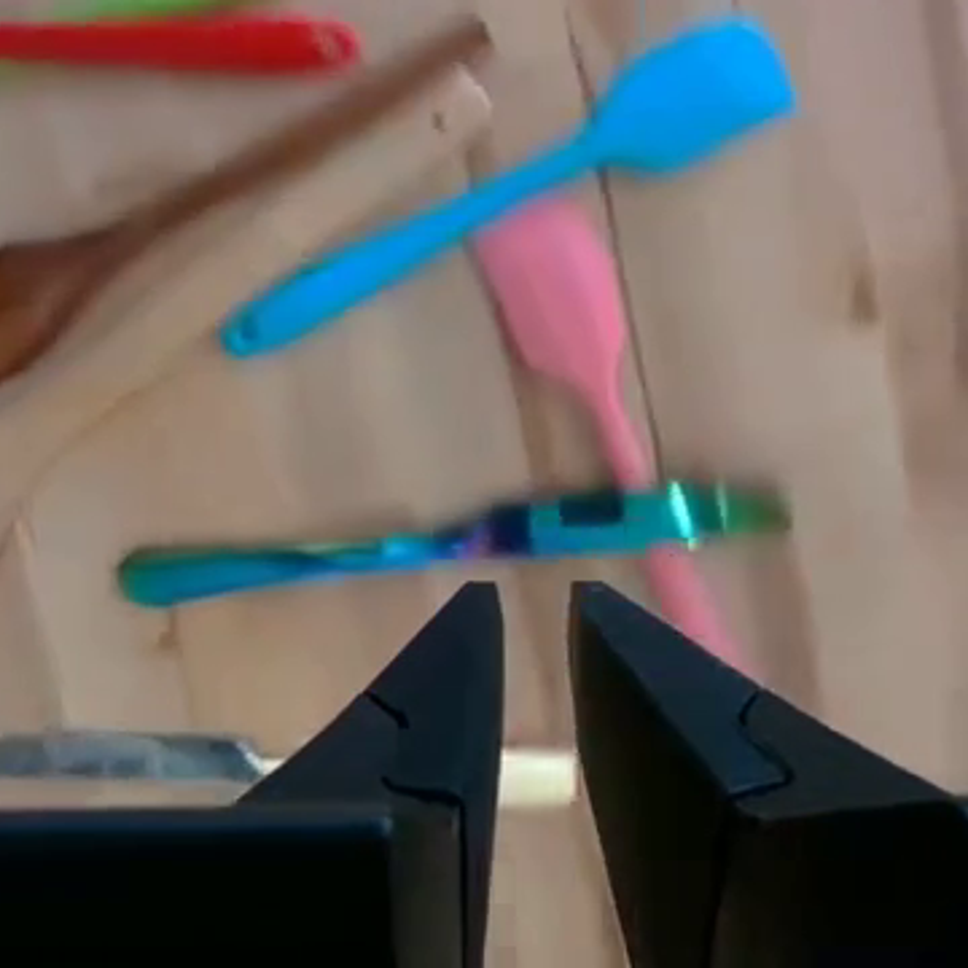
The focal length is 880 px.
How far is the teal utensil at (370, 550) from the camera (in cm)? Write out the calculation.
Actual size ≈ 23.2 cm
Opposite edges: (119, 581), (781, 502)
Size in the image = √((781 − 119)² + (581 − 502)²) = 667 px
Distance = focal length × actual size / size in the image = 880 × 23.2 / 667 = 30.6 cm
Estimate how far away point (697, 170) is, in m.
0.298
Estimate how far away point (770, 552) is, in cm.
31.3
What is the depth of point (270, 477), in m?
0.301
